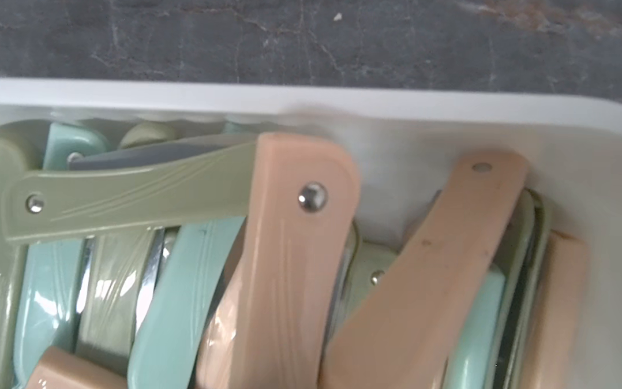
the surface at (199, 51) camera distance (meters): 0.143
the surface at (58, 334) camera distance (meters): 0.138
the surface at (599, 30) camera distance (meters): 0.147
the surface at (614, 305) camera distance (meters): 0.131
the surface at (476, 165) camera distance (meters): 0.136
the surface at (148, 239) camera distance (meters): 0.132
